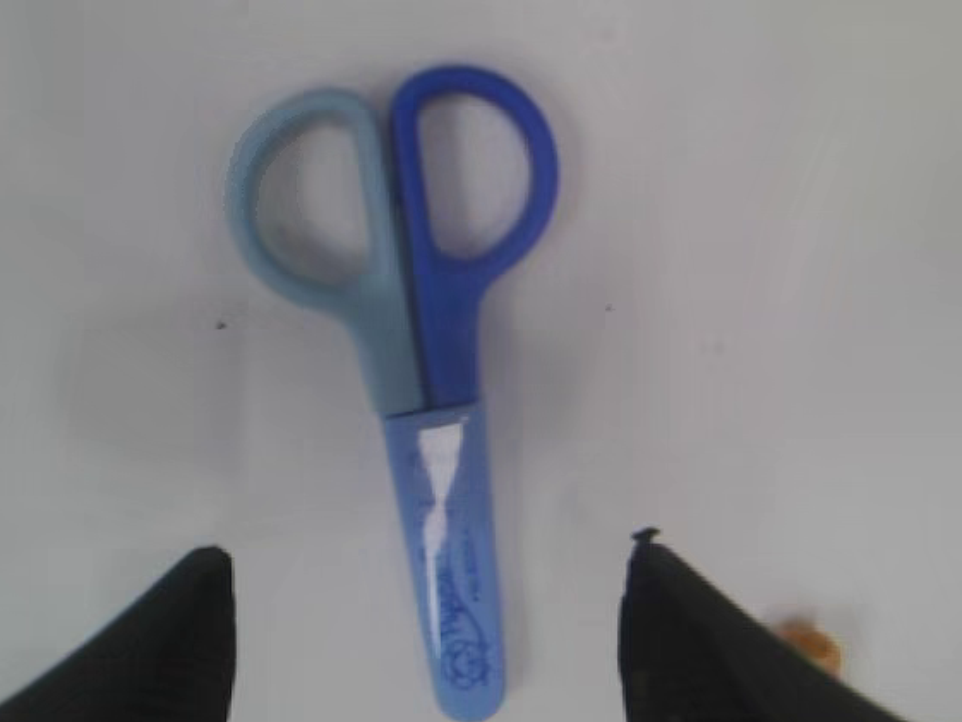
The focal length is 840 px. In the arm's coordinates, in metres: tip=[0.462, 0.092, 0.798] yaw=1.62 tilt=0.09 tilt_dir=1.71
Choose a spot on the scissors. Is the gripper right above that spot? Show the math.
Scissors: pixel (407, 309)
Going straight down, the gripper lands at: (411, 494)
Gap right in the image: about 0.000 m
Gap up in the image: about 0.034 m
Image right, in the arm's axes = (cos(yaw), sin(yaw)) = (cos(1.62), sin(1.62)) = (-0.049, 0.999)
Image up, in the arm's axes = (-sin(yaw), cos(yaw)) = (-0.999, -0.049)
Move = gap right * image right + gap up * image up = 0.000 * (-0.049, 0.999) + 0.034 * (-0.999, -0.049) = (-0.034, -0.002) m
New position = tip + move = (0.462, 0.092) + (-0.034, -0.002) = (0.428, 0.090) m
Distance to move = sqrt((-0.034)^2 + (-0.002)^2) = 0.034 m
Lined up (within 0.02 m)? 0.034 >= 0.02, so no
